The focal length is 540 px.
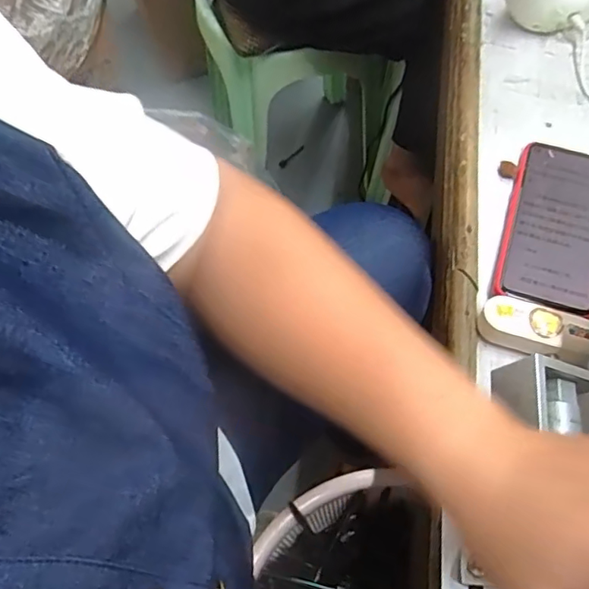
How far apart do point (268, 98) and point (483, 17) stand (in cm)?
55.5

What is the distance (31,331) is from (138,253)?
0.264 feet

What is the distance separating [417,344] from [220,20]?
2.880ft

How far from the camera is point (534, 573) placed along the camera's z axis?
0.590 feet

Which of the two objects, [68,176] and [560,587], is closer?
[560,587]

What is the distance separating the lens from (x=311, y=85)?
1.495 meters

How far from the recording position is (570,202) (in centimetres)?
44.1

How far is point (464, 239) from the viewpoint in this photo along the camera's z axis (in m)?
0.437

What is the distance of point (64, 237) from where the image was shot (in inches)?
9.30

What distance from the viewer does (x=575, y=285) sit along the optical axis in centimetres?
40.1

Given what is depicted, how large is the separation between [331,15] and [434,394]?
0.732 metres

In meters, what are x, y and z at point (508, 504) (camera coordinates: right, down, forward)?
(0.082, 0.080, 0.192)

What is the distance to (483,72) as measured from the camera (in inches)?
20.62

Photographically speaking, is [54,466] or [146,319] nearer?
[54,466]

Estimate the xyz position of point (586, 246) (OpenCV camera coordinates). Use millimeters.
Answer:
(231, -36, 420)

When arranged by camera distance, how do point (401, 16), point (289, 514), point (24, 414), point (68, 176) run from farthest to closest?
1. point (401, 16)
2. point (289, 514)
3. point (68, 176)
4. point (24, 414)

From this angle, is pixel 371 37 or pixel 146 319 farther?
pixel 371 37

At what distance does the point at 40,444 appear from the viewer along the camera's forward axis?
19.9 cm

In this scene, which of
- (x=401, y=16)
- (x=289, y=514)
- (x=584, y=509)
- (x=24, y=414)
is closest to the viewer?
(x=584, y=509)

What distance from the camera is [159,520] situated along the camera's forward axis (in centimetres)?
21.8

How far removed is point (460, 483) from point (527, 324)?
0.657 ft

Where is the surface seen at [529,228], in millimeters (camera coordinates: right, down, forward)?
(189, -50, 431)

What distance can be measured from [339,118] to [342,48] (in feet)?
2.041
